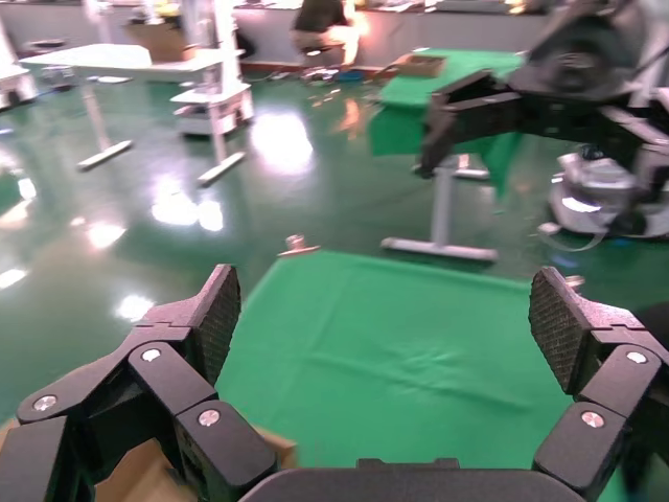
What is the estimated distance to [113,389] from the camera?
10.4 centimetres

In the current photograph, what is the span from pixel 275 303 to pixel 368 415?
0.941 feet

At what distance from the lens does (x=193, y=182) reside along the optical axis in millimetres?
2960

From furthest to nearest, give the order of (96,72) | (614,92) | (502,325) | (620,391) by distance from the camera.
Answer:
(96,72) → (502,325) → (614,92) → (620,391)

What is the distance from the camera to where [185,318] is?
0.125 meters

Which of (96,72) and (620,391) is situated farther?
(96,72)

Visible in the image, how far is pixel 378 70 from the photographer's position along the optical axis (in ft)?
16.889

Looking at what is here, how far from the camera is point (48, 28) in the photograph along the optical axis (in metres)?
4.757

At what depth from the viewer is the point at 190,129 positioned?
12.411 ft

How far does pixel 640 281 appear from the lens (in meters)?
1.917

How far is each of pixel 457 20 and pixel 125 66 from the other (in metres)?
3.483

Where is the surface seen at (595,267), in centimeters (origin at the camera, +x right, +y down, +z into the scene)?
(119.2, 7.4, 201.1)

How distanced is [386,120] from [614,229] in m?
1.291

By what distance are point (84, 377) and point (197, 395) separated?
28 millimetres

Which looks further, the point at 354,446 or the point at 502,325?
the point at 502,325

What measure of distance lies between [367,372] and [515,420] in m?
0.221

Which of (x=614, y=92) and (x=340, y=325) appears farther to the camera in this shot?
(x=340, y=325)

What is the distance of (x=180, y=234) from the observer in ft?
7.949

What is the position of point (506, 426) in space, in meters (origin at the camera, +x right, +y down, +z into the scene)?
(0.235, 0.240, 0.605)

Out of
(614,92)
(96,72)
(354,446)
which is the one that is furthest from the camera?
(96,72)

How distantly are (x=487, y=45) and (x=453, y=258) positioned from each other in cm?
357.6

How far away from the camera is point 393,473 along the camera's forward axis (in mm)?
70

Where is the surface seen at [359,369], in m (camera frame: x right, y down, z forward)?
(0.038, 0.183, 0.697)
